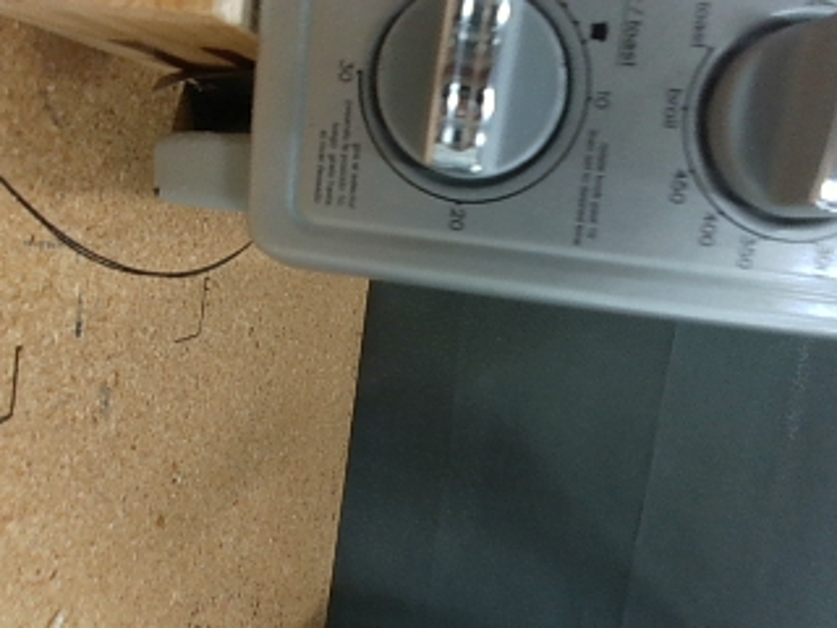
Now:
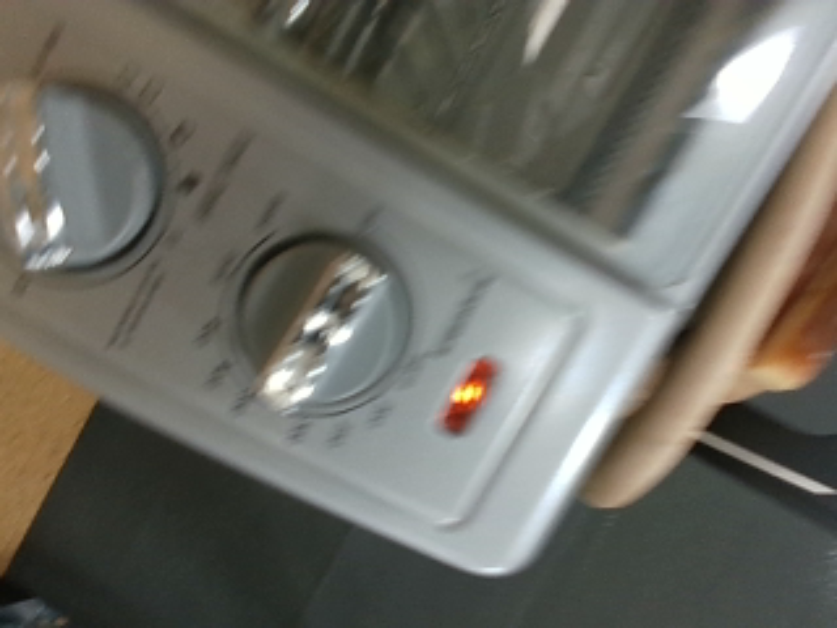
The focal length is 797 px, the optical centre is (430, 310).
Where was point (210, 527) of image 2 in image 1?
[504, 510]
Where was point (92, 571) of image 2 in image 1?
[407, 593]
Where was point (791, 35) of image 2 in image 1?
out of view
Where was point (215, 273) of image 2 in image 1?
[665, 115]
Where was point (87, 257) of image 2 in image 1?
[526, 151]
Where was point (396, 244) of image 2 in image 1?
out of view
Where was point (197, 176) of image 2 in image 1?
[604, 20]
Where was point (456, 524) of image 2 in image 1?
out of view
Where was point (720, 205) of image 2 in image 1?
out of view
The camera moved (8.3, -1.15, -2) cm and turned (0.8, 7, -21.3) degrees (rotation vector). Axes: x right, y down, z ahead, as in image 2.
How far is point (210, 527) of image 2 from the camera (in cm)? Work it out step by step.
Same point in image 1: (504, 510)
Lens distortion: small
With the camera's turn undone = (504, 510) rotated by (-0.8, -7, 21.3) degrees = (329, 517)
Disparity in x = 329 − 210 = 119 px
Pixels from centre = 329 − 430 = -101 px
Depth = (focal length × move right − pixels from centre × move ahead) ÷ disparity = (797 × 8.3 − (-101) × (-2)) ÷ 119 = (6615.1 − 202) ÷ 119 = 6413.1 ÷ 119 = 53.9 cm
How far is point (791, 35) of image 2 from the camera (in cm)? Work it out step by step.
Same point in image 1: out of view, so can't triangulate
Depth by eye ≈ 18.7 cm
